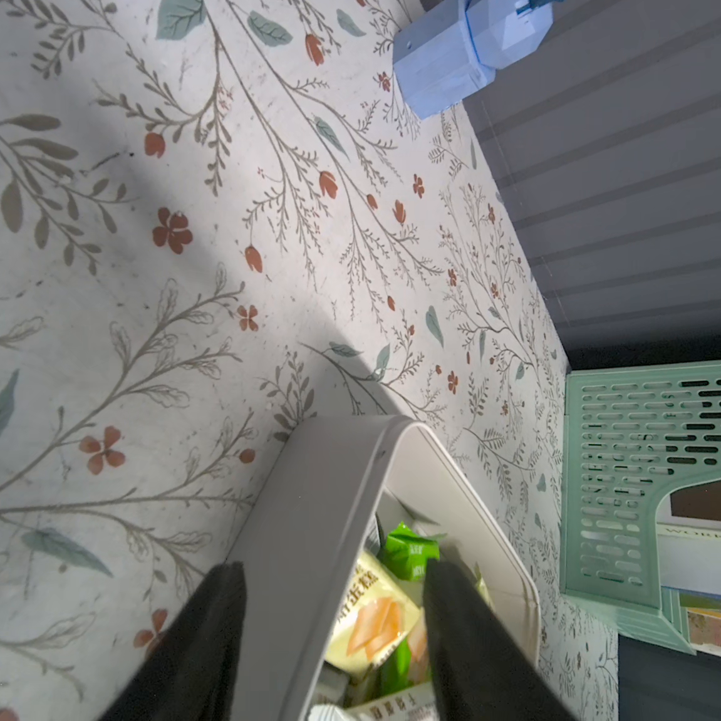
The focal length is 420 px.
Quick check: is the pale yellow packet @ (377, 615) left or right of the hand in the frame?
Right
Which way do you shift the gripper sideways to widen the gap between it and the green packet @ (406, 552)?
Left
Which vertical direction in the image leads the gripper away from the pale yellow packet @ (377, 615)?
Up
